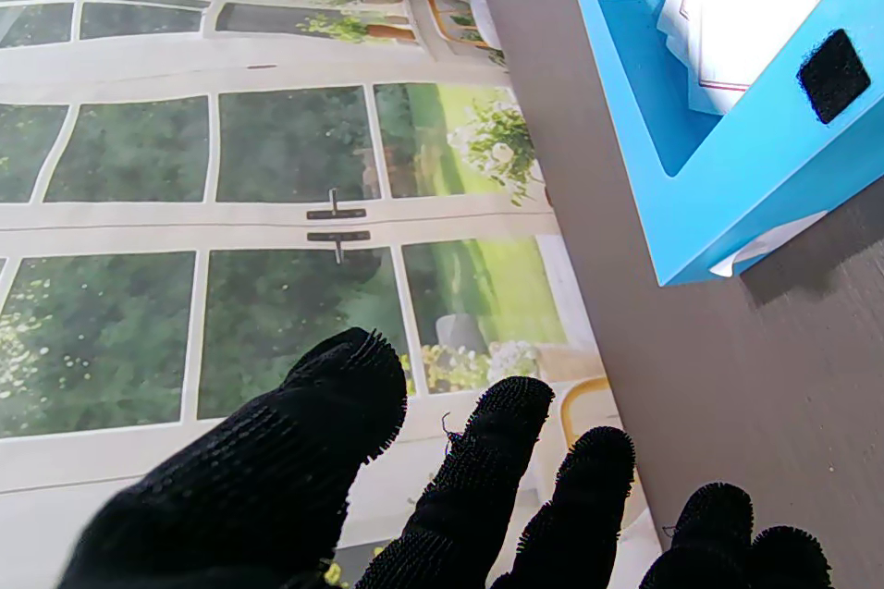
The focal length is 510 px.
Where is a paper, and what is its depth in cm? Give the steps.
Location: (778, 235)
Edge pixels: (716, 274), (814, 214)
Apparent size = √((814 − 716)² + (274 − 214)²) = 115 px
Actual size ≈ 5.9 cm
Distance = focal length × actual size ÷ apparent size = 510 × 5.9 ÷ 115 = 26.2 cm
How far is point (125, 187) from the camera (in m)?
0.544
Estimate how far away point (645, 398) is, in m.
0.477
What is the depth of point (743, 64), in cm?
28.3
